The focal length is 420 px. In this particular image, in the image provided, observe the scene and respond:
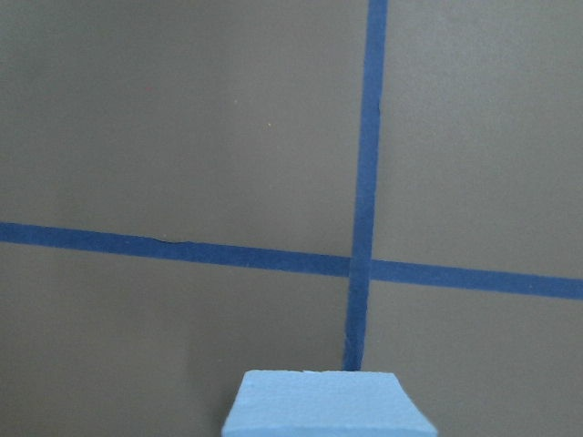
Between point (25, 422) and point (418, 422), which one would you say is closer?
point (418, 422)

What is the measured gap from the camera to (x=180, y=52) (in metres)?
0.220

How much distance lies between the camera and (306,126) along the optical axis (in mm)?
215

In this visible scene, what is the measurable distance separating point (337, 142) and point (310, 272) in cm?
6.7

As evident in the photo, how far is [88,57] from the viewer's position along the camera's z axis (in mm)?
221

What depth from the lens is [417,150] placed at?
0.696 feet

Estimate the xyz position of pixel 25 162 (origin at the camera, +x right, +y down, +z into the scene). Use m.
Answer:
(-0.137, -0.030, 0.217)

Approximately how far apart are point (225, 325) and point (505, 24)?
0.685 feet

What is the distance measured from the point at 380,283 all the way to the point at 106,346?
0.452 feet

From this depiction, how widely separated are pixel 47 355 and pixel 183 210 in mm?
97

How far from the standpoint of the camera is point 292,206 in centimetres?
21.1

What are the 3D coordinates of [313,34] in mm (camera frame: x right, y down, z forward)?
(12, -97, 219)

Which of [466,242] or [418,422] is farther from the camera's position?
[466,242]

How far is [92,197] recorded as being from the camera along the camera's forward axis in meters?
0.214

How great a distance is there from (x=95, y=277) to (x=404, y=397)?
15.5cm

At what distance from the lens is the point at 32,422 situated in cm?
20.5

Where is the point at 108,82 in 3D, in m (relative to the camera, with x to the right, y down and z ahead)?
(-0.095, -0.072, 0.220)

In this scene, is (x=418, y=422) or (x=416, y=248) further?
(x=416, y=248)

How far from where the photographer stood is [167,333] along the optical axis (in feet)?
0.680

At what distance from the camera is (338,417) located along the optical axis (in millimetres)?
122

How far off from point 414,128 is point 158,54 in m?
0.138
